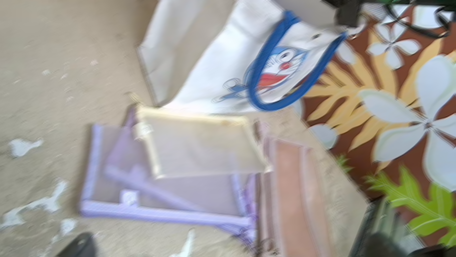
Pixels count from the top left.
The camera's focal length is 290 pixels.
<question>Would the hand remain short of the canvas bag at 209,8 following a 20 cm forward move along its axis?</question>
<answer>yes</answer>
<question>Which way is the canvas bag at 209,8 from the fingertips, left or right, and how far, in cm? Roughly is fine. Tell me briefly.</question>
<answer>From here, 3 cm left.</answer>
